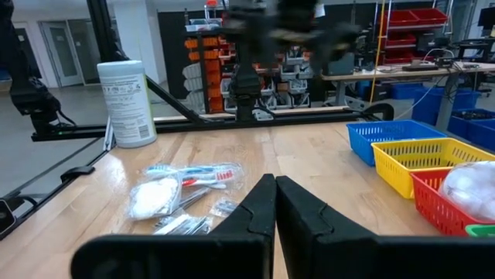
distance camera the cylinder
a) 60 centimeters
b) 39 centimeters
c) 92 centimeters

a)

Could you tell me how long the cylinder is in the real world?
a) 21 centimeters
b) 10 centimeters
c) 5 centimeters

a)

